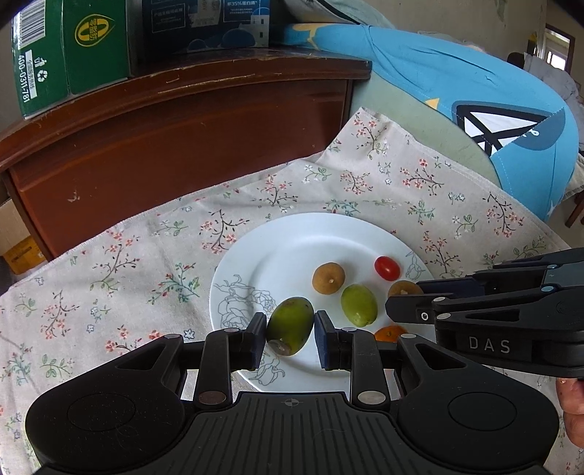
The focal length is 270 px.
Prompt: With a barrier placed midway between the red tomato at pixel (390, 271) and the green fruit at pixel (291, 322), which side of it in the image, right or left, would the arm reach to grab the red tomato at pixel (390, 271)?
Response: right

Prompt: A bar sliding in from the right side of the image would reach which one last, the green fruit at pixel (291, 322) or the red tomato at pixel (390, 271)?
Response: the green fruit

